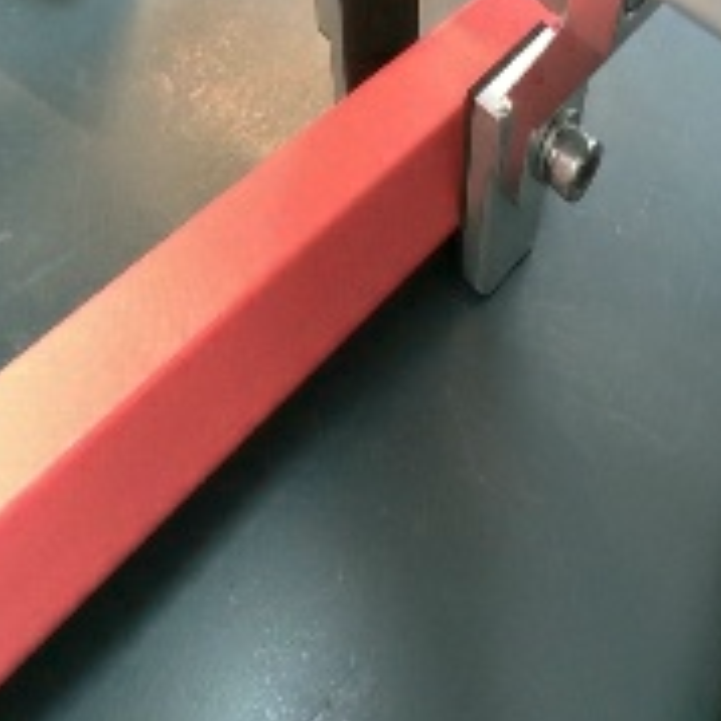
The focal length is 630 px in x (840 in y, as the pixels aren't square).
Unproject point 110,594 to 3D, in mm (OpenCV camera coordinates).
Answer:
(-44, 31, 116)

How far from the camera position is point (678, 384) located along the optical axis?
12.7cm

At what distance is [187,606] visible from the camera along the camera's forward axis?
0.374ft

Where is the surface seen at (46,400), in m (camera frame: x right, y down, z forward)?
(-0.051, 0.005, 0.106)

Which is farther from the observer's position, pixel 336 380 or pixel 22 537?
pixel 336 380

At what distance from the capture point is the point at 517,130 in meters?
0.124

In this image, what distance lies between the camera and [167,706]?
4.23 inches

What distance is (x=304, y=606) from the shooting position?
113 mm

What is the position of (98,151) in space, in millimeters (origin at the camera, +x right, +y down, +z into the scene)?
(-66, -40, 161)

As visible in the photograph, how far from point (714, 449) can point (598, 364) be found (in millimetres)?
26

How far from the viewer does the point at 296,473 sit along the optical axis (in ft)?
0.404

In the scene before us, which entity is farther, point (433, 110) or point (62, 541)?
point (433, 110)

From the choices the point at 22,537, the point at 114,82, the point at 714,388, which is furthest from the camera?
the point at 114,82

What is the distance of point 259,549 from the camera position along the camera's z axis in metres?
0.117

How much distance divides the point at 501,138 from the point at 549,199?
0.033m

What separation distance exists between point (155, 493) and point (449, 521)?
0.053m

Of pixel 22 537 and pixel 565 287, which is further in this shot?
pixel 565 287

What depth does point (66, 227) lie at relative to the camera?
0.495 ft

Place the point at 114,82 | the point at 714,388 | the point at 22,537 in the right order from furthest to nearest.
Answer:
the point at 114,82
the point at 714,388
the point at 22,537

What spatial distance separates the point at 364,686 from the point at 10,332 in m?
0.094

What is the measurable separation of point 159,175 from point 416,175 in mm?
67

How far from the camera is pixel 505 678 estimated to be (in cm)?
10.6
